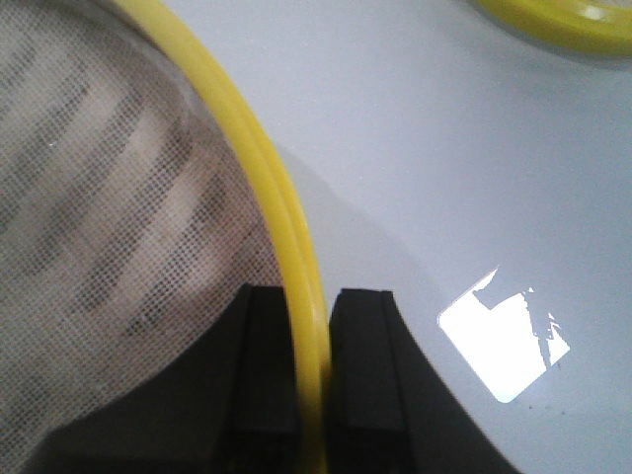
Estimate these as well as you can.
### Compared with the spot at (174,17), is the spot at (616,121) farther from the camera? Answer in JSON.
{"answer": true}

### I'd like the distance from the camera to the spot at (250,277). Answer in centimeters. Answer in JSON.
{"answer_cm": 14.4}

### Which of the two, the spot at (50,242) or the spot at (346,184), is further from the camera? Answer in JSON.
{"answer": "spot at (346,184)"}

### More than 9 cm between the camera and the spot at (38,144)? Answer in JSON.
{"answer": true}

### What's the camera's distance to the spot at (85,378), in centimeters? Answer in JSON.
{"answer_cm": 14.6}

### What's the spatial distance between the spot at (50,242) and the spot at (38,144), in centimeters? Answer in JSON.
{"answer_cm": 3.0}

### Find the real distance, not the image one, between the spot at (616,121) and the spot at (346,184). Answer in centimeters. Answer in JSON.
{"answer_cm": 13.8}

